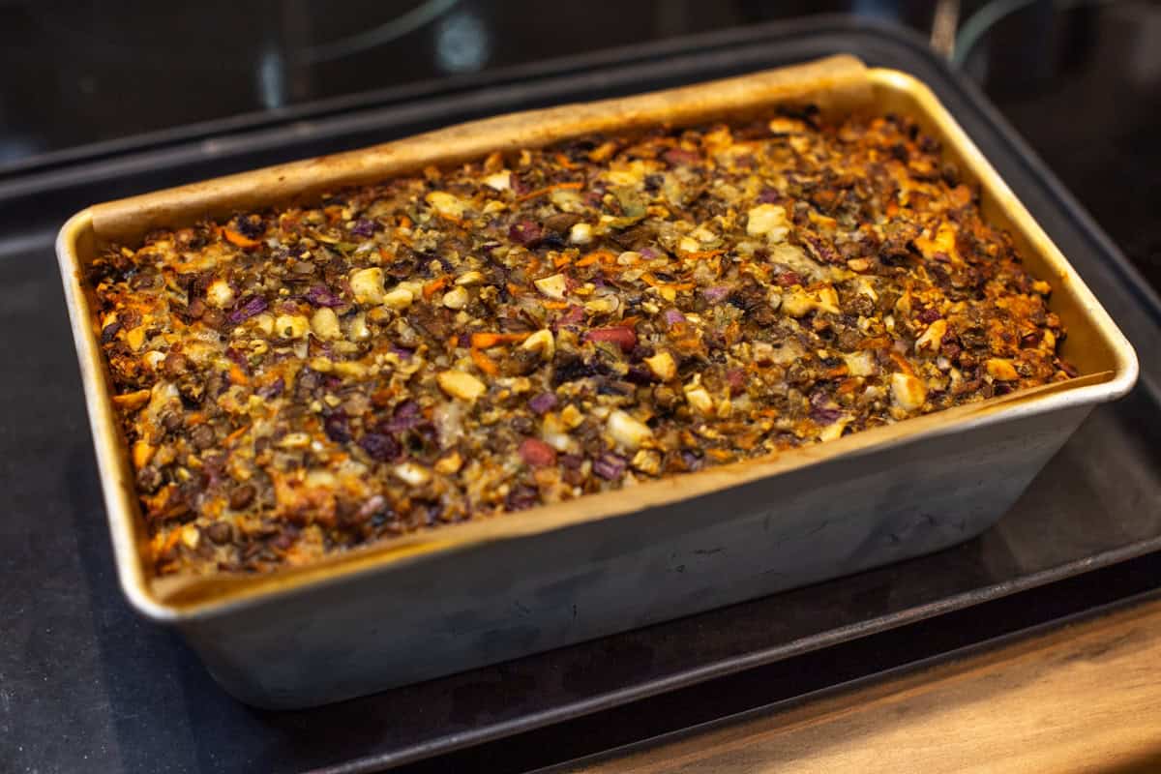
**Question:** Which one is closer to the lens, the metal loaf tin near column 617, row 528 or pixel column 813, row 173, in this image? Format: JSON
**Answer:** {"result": "metal loaf tin near column 617, row 528"}

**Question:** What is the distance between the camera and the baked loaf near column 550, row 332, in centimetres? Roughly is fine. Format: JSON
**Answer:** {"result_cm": 37}

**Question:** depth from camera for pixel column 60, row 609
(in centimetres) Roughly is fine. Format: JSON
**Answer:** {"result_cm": 40}

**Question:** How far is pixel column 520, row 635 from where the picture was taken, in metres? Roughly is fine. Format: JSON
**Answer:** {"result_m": 0.37}

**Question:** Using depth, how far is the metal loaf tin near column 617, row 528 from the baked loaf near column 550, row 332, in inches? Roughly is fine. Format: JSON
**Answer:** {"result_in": 2}

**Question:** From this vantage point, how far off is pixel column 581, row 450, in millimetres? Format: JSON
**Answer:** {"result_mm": 361}

